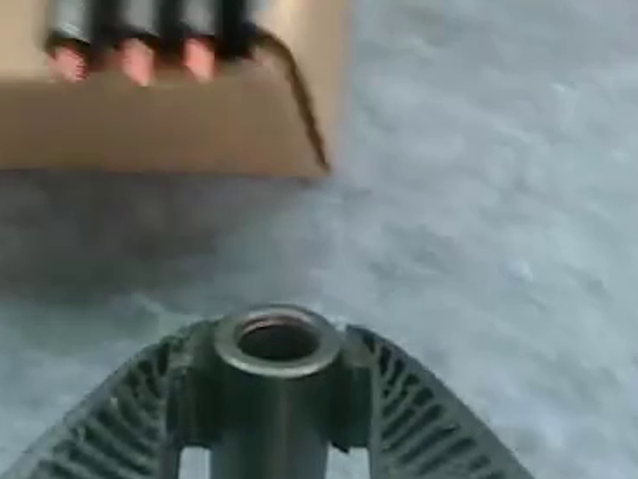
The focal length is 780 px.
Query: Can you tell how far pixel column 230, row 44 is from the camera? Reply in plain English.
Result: In camera coordinates, pixel column 230, row 44 has a depth of 16.9 cm.
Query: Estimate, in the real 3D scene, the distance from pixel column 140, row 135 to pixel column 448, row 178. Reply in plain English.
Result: The real-world distance between pixel column 140, row 135 and pixel column 448, row 178 is approximately 8.4 cm.
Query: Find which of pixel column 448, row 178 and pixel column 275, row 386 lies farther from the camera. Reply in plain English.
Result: As for pixel column 448, row 178 and pixel column 275, row 386, the farther away is pixel column 448, row 178.
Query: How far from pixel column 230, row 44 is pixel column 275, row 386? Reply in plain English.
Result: The Euclidean distance from pixel column 275, row 386 to pixel column 230, row 44 measures 8.8 cm.
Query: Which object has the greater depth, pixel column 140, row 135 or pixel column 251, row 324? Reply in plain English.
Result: Comparing pixel column 140, row 135 with pixel column 251, row 324, the object at greater depth is pixel column 140, row 135.
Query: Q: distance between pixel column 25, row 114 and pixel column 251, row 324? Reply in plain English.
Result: distance from pixel column 25, row 114 to pixel column 251, row 324 is roughly 11.6 cm
